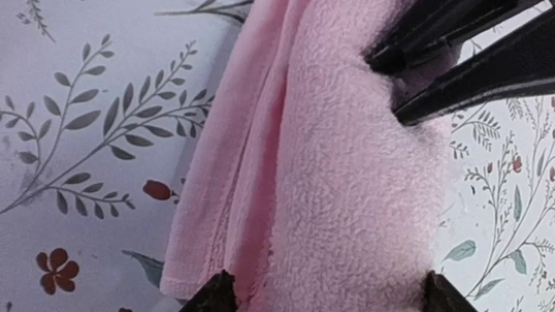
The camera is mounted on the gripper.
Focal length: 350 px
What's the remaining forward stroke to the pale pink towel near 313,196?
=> roughly 0.8 cm
